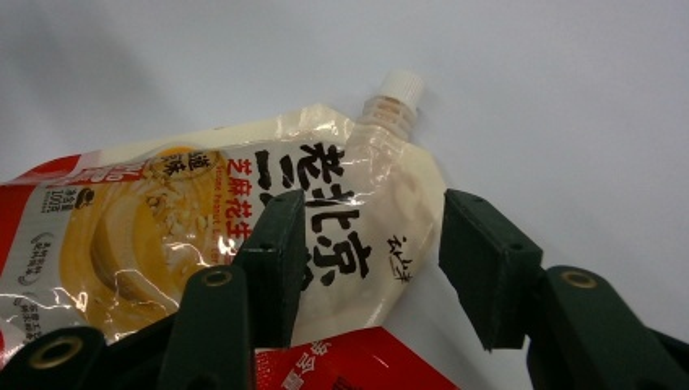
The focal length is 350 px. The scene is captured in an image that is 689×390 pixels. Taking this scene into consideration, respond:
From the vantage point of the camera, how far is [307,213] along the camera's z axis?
0.125 m

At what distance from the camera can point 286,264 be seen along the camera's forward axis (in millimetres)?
72

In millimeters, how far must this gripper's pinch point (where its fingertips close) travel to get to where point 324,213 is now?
21

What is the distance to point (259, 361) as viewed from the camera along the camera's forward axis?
105 millimetres

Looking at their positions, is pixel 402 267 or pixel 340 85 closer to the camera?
pixel 402 267

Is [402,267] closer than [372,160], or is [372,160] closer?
[402,267]

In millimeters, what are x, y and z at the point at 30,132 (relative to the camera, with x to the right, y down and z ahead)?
(-141, -28, 158)

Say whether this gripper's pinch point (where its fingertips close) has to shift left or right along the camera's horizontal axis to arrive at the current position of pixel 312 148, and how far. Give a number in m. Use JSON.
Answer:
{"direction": "left", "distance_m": 0.021}

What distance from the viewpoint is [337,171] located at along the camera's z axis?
0.134 meters

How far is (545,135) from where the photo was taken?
0.147 m

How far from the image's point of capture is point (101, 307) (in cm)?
10.1

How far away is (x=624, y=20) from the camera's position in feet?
0.571

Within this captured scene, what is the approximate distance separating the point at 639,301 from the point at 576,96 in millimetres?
88

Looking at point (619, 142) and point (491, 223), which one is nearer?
point (491, 223)

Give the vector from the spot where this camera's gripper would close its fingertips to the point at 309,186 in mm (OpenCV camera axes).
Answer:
(-22, -10, 21)

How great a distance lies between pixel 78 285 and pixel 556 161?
173 millimetres

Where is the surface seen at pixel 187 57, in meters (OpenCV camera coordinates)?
(-0.078, -0.068, 0.174)

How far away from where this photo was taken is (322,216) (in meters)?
0.125

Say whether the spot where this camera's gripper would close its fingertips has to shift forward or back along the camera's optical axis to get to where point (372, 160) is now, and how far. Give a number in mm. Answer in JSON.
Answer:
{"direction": "forward", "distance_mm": 21}

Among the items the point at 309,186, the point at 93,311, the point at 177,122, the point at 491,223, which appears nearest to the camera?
the point at 491,223

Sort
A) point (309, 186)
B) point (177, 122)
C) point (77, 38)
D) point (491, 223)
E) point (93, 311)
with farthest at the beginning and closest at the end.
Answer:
point (77, 38) → point (177, 122) → point (309, 186) → point (93, 311) → point (491, 223)

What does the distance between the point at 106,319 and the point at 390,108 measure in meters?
0.116

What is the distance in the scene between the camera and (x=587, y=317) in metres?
0.056

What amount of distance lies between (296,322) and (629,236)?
123 millimetres

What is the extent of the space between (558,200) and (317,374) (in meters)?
0.108

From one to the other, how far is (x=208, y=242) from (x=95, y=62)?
0.132 meters

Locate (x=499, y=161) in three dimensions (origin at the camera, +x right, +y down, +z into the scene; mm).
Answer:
(63, -13, 143)
